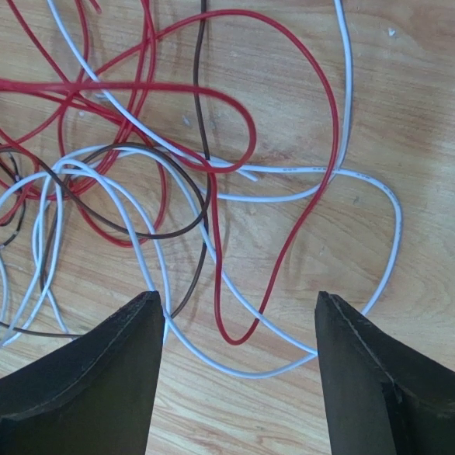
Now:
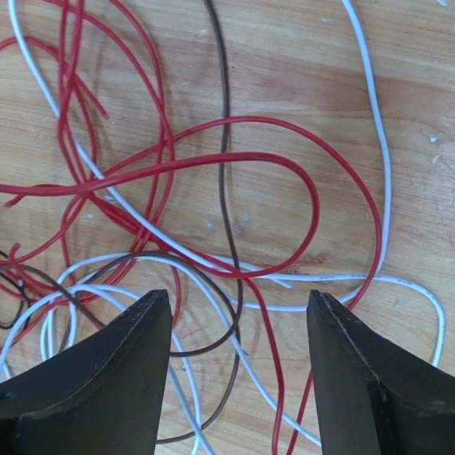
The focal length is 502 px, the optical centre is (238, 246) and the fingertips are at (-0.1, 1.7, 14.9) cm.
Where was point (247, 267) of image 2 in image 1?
[219, 162]
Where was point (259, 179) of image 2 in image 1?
[232, 75]
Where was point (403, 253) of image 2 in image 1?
[363, 148]
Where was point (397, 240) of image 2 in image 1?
[357, 134]
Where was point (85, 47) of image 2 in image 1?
out of view
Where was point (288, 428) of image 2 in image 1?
[251, 316]
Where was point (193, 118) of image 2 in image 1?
[175, 16]
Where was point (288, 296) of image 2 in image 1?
[254, 190]
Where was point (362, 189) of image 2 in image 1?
[325, 85]
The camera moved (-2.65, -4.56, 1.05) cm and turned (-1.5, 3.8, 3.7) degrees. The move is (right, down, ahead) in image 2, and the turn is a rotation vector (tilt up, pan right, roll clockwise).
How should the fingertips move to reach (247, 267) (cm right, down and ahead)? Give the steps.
In image 1: (219, 162)
Lens distortion: small
Without the rotation = (219, 162) rotated by (1.5, -3.8, -3.7) degrees = (180, 150)
Disparity in y = 150 - 267 = -117 px
Pixels from centre = 150 - 246 = -96 px
Depth = (focal length * move down - pixels from centre * move ahead) / disparity = (502 * (-4.56) - (-96) * 1.05) / (-117) = (-2289.12 - (-100.8)) / (-117) = -2188.32 / (-117) = 18.7 cm
Right of the camera = (x - centre x) * depth / focal length = (247 - 238) * 18.7 / 502 = 0.3 cm
Down from the camera = (y - centre y) * depth / focal length = (267 - 246) * 18.7 / 502 = 0.8 cm
Offset = (right, down, depth) - fingertips = (0.3, 0.8, 18.7) - (-0.1, 1.7, 14.9) = (0.4, -0.9, 3.8) cm
Between the fingers? no
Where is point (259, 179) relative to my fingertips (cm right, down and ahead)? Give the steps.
In image 1: (232, 75)
Lens distortion: small
Without the rotation = (232, 75) rotated by (1.5, -3.8, -3.7) degrees = (187, 61)
Disparity in y = 61 - 179 = -118 px
Pixels from centre = 61 - 246 = -185 px
Depth = (focal length * move down - pixels from centre * move ahead) / disparity = (502 * (-4.56) - (-185) * 1.05) / (-118) = (-2289.12 - (-194.25)) / (-118) = -2094.87 / (-118) = 17.8 cm
Right of the camera = (x - centre x) * depth / focal length = (259 - 238) * 17.8 / 502 = 0.7 cm
Down from the camera = (y - centre y) * depth / focal length = (179 - 246) * 17.8 / 502 = -2.4 cm
Offset = (right, down, depth) - fingertips = (0.7, -2.4, 17.8) - (-0.1, 1.7, 14.9) = (0.8, -4.1, 2.9) cm
Between the fingers? no
